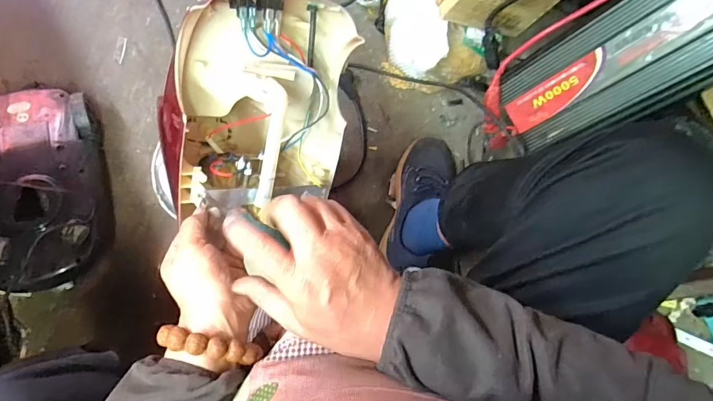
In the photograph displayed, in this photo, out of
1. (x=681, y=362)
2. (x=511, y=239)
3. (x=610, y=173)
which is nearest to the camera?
(x=610, y=173)

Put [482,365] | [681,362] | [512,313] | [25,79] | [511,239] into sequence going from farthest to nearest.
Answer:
1. [25,79]
2. [681,362]
3. [511,239]
4. [512,313]
5. [482,365]

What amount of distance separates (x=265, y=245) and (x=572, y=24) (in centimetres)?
70.3

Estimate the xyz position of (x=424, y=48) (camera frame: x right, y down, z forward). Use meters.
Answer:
(0.131, -0.304, 0.848)

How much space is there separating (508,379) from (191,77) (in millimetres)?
435

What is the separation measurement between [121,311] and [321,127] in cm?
52.0

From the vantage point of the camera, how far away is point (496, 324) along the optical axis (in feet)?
1.088

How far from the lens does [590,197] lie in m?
0.418

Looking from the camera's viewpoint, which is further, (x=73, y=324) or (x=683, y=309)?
(x=683, y=309)

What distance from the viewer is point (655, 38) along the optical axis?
2.241ft

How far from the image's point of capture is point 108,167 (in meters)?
0.809

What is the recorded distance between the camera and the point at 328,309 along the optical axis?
309 millimetres

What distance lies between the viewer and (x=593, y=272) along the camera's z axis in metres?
0.427

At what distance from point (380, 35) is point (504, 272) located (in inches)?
26.40

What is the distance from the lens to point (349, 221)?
0.350m

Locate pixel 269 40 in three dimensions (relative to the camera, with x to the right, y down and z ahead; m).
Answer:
(-0.104, -0.187, 0.478)

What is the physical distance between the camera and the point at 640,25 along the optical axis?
693mm

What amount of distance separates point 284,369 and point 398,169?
574 millimetres

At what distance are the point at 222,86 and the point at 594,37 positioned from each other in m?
0.610

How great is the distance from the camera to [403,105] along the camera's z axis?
0.915 meters

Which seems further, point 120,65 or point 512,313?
point 120,65

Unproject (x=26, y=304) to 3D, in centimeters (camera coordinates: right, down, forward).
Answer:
(-61.6, 19.6, 73.1)

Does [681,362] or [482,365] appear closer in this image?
[482,365]
